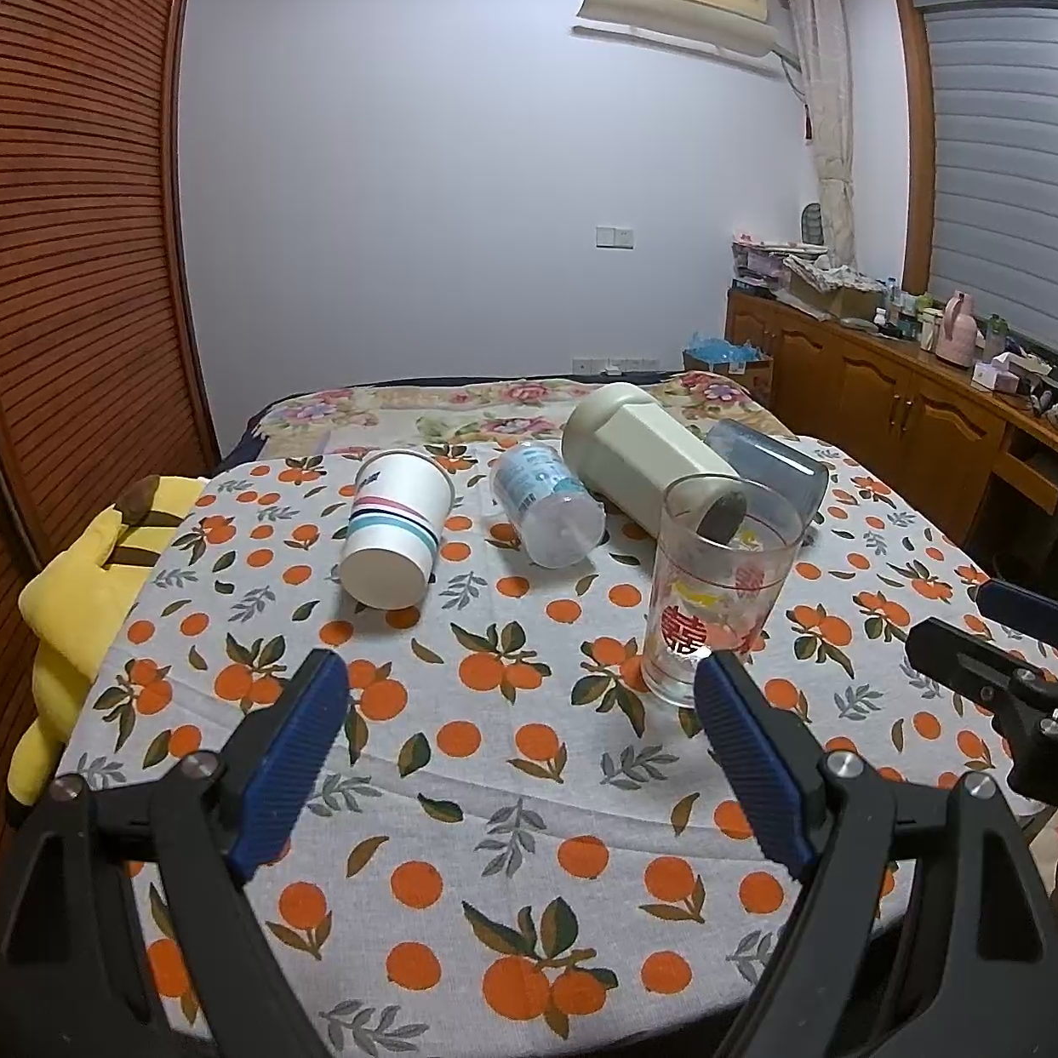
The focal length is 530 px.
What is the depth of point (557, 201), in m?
1.826
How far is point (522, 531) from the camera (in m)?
0.328
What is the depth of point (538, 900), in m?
0.161
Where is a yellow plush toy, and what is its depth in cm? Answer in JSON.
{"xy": [77, 597], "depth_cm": 37.3}
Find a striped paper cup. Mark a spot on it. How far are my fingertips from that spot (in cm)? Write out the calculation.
Where the fingertips would meet: at (521, 656), depth ≈ 13.1 cm
Striped paper cup: at (397, 538), depth ≈ 28.9 cm
Forward = object depth − fingertip depth = 28.9 − 13.1 = 15.8 cm
Right of the fingertips ≈ -7.0 cm
Down from the fingertips ≈ -2.4 cm
Total distance = √(forward² + right² + down²) = √(15.8² + (-7.0)² + (-2.4)²) = 17.4 cm
